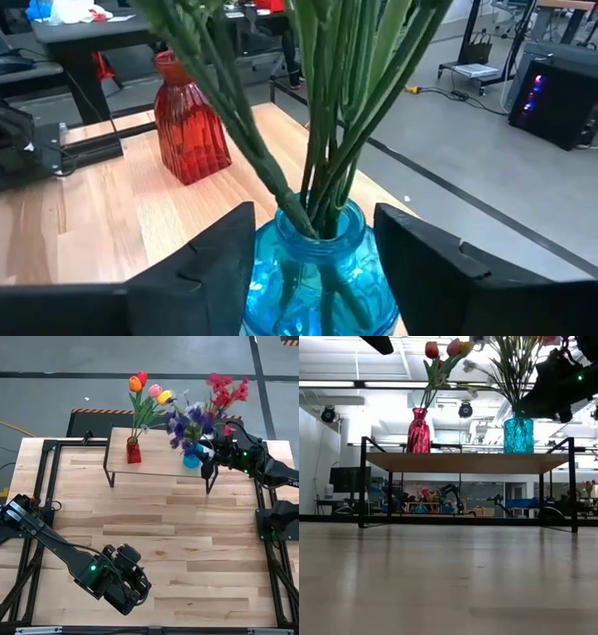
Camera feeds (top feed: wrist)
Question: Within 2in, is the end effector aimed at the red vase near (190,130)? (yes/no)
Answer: no

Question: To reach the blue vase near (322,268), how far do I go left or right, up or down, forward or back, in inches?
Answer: right: 0.0, down: 0.5 and back: 0.6

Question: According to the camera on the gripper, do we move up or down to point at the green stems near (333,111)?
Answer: up

